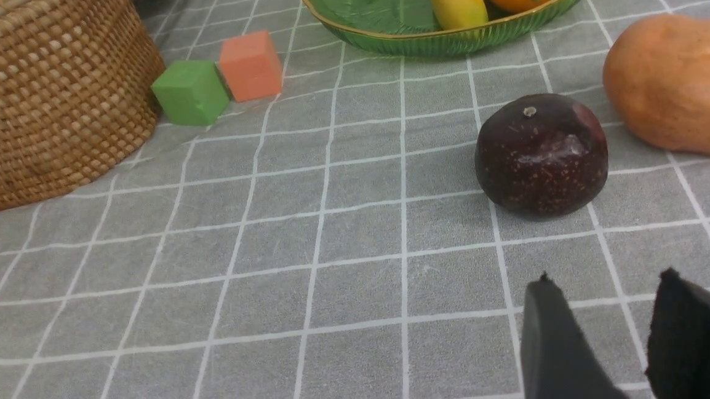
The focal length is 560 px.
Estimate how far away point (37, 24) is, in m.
0.331
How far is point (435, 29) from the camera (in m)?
0.439
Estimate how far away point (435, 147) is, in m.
0.341
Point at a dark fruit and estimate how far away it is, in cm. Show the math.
Position in the image: (542, 156)
Edge pixels: (475, 163), (607, 148)
Size in pixels = sqrt((607 - 475)^2 + (163 - 148)^2) = 133 px
Physical size: about 6.2 cm
Depth = focal length * physical size / size in pixels = 560 * 6.2 / 133 = 26.1 cm
